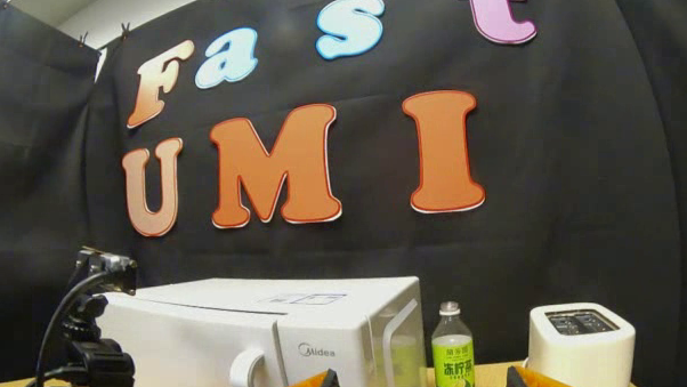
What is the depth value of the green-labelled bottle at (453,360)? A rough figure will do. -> 44 centimetres.
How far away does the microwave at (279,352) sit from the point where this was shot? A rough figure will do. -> 29 centimetres.
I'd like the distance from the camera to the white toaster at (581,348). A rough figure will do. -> 30 centimetres.
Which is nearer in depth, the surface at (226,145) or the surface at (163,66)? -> The surface at (226,145).
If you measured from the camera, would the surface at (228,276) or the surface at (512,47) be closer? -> The surface at (512,47).
